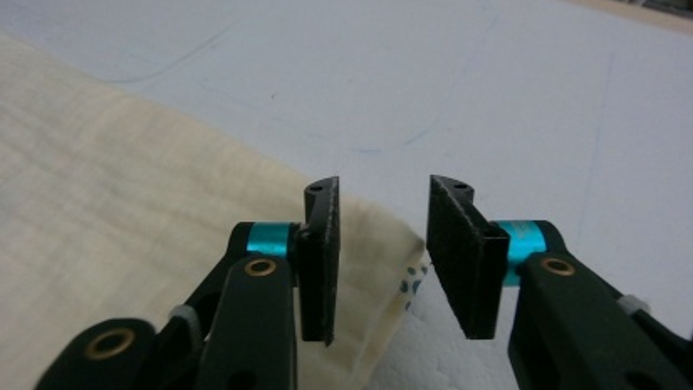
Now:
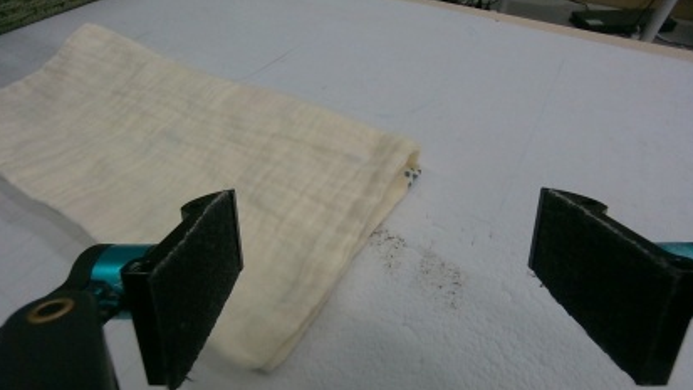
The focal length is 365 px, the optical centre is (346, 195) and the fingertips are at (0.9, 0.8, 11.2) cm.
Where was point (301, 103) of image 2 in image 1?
[227, 144]
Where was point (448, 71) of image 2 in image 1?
[457, 70]
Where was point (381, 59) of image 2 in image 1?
[360, 49]
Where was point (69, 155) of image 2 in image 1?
out of view
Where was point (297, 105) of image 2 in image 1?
[221, 148]
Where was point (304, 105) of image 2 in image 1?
[232, 148]
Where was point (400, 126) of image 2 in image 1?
[390, 171]
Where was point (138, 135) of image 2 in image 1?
out of view
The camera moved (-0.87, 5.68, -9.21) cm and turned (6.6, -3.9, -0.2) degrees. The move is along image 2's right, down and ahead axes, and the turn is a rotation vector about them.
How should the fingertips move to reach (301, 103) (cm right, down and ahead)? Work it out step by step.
In image 1: (227, 144)
Lens distortion: small
Corrected for the turn = (227, 144) rotated by (-6.6, 3.9, 0.2) degrees = (255, 187)
Parallax in y = 187 - 103 = 84 px
Pixels from centre = 187 - 195 = -8 px
Depth = (focal length · move down - pixels from centre · move ahead) / parallax = (365 · 5.68 - (-8) · (-9.21)) / 84 = (2073.2 - 73.68) / 84 = 1999.52 / 84 = 23.8 cm
Right of the camera = (x - centre x) · depth / focal length = (301 - 346) · 23.8 / 365 = -2.9 cm
Down from the camera = (y - centre y) · depth / focal length = (103 - 195) · 23.8 / 365 = -6.0 cm
Offset = (right, down, depth) - fingertips = (-2.9, -6.0, 23.8) - (0.9, 0.8, 11.2) = (-3.8, -6.8, 12.6) cm
Between the fingers? no
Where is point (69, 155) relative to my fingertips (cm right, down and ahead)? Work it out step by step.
In image 1: out of view, so can't triangulate
Depth ≈ 22.6 cm
Right of the camera ≈ -17.3 cm
Down from the camera ≈ -2.5 cm
Offset = (right, down, depth) - fingertips = (-17.3, -2.5, 22.6) - (0.9, 0.8, 11.2) = (-18.2, -3.3, 11.4) cm
Between the fingers? no
